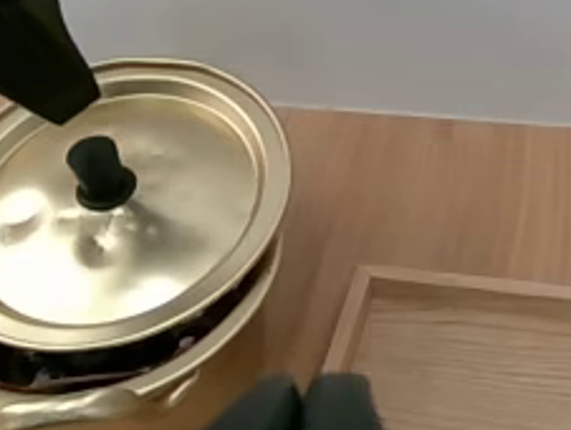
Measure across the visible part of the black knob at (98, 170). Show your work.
True span ~ 3.3 cm
Opposite edges: (83, 139), (115, 205)
Apparent span = sqrt((115 - 83)**2 + (205 - 139)**2) = 73 px
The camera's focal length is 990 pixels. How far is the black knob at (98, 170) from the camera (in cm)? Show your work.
Distance = focal length * true span / apparent span = 990 * 3.3 / 73 = 44.8 cm
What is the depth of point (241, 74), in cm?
62.2
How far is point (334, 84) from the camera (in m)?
0.61
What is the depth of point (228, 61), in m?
0.62
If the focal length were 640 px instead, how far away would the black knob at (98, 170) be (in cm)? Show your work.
Distance = focal length * true span / apparent span = 640 * 3.3 / 73 = 28.9 cm
